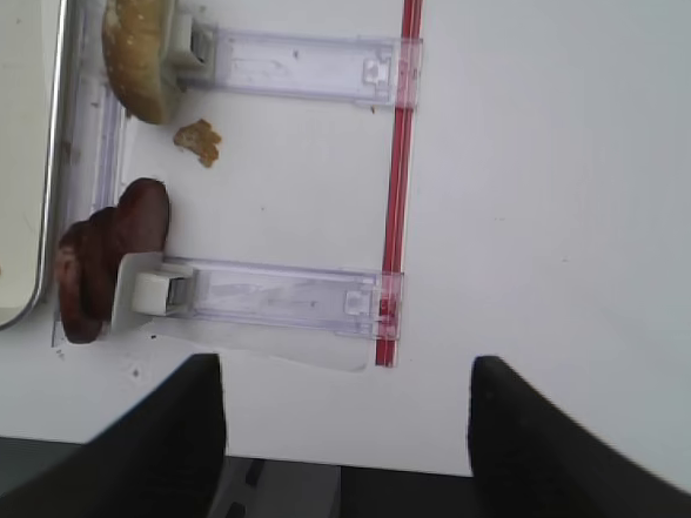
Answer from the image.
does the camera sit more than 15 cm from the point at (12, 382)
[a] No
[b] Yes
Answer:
[b] Yes
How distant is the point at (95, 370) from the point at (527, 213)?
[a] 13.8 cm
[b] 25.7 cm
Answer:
[b] 25.7 cm
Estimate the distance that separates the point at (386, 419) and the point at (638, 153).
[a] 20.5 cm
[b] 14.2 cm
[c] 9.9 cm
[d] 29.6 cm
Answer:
[a] 20.5 cm
